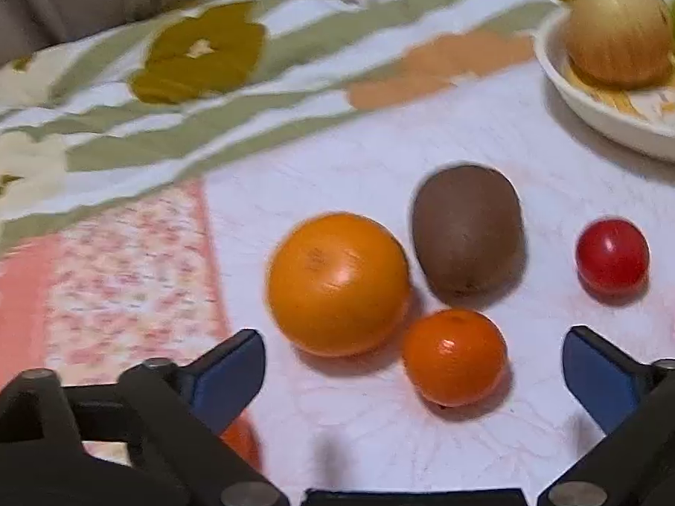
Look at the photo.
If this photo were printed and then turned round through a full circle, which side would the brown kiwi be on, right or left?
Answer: right
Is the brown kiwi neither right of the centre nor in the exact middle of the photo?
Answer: no
